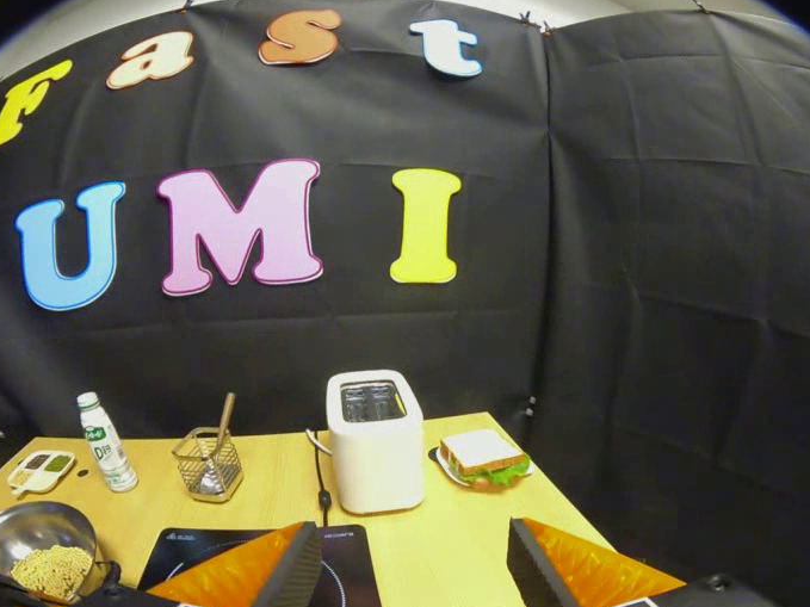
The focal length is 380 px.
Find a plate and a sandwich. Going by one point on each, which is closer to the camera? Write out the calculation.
Plate: pixel (434, 453), depth ≈ 66.7 cm
Sandwich: pixel (487, 463), depth ≈ 54.1 cm
Comparison: 54.1 < 66.7
Closer: sandwich
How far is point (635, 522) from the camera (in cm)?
79.3
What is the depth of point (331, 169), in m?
0.772
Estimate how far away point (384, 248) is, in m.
0.862
